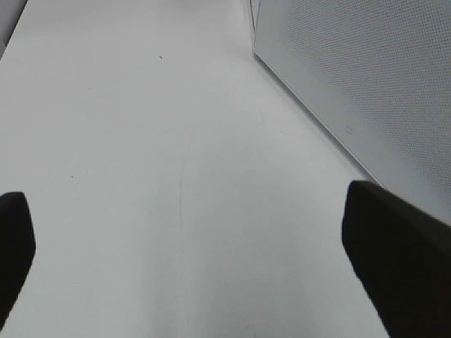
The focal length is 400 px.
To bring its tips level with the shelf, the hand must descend 24.1 cm.
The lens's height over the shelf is 35.6 cm.
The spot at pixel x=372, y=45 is 13.3 cm above the shelf.
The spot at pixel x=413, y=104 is 11.5 cm above the shelf.
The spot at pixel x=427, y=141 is 9.7 cm above the shelf.
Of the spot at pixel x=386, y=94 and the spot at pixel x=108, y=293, the spot at pixel x=108, y=293 is lower.
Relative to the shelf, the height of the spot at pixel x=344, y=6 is 14.6 cm.
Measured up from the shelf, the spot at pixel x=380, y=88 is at 10.5 cm.
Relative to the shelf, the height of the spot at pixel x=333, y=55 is 9.7 cm.
